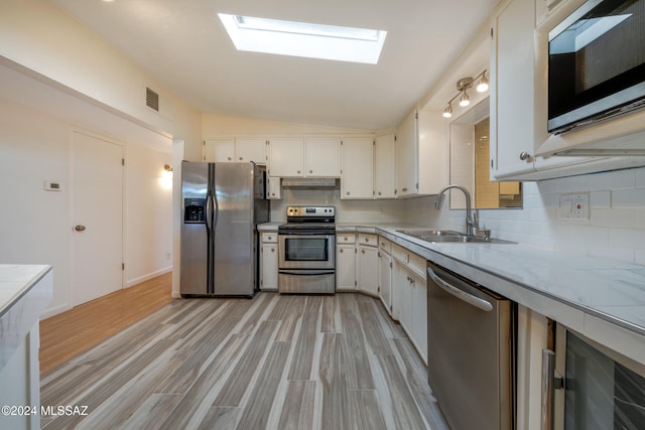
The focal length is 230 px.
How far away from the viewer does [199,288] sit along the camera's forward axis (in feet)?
9.75

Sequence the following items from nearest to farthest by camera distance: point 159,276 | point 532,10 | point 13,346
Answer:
point 13,346 → point 532,10 → point 159,276

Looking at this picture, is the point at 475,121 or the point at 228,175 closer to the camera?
the point at 475,121

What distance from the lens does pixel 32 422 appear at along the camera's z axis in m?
0.83

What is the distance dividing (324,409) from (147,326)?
1.94 metres

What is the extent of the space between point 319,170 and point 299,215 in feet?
2.36

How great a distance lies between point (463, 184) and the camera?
2281mm

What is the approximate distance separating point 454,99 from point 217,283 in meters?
3.28

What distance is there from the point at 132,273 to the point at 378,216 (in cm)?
389

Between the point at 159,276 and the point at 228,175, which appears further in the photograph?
the point at 159,276

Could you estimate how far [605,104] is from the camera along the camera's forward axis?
0.61 metres

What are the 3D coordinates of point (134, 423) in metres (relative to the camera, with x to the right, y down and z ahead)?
(-0.99, 1.10, 1.24)

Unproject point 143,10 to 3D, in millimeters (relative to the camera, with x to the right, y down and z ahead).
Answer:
(-1231, -1408, 1611)

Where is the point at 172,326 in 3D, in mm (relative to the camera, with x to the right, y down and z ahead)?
(-1444, 1079, 2260)

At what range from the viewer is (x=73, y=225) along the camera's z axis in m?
2.81

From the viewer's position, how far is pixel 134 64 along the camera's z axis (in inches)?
87.7

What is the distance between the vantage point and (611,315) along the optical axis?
482 millimetres

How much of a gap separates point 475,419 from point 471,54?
6.69 feet

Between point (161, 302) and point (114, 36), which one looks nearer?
point (114, 36)

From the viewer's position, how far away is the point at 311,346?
6.26 ft

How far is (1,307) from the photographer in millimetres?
556

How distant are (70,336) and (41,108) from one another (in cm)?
230

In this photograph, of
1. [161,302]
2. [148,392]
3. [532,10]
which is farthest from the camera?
[161,302]
